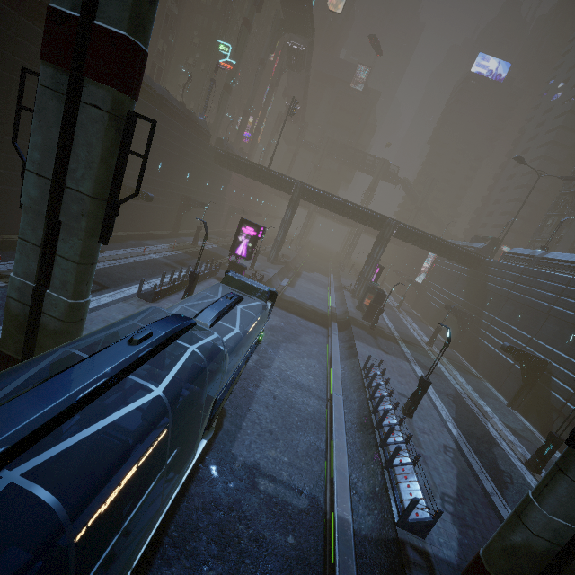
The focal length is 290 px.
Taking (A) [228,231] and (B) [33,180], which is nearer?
(B) [33,180]

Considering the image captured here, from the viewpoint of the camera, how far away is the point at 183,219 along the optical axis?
39781 millimetres

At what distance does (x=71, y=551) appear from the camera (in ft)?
9.34

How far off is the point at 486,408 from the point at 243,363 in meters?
21.8

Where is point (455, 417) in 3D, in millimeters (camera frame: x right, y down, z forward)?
(11005, 8481, 18781)

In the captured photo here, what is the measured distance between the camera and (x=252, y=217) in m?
72.2

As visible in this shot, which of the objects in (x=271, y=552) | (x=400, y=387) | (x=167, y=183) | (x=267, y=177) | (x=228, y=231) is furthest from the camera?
(x=228, y=231)

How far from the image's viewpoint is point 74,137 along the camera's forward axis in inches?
272

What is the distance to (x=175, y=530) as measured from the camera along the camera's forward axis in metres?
8.05

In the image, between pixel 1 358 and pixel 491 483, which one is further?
pixel 491 483

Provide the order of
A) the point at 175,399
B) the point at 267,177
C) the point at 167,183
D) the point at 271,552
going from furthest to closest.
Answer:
the point at 267,177
the point at 167,183
the point at 271,552
the point at 175,399

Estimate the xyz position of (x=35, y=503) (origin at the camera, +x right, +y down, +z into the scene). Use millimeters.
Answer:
(-3575, 3065, 4078)

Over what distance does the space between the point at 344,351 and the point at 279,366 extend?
769 cm

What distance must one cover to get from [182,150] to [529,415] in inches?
1646

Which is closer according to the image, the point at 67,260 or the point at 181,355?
the point at 67,260

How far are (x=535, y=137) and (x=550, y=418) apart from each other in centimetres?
7179

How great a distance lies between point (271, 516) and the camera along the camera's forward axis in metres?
9.44

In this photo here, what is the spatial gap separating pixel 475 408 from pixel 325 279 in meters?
34.6

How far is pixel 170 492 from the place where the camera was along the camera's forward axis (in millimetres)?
6098

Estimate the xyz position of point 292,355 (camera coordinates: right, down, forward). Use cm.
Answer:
(35, 484, 2052)

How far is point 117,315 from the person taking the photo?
581 inches

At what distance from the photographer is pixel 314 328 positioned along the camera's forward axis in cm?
2739

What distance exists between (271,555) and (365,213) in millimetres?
36737
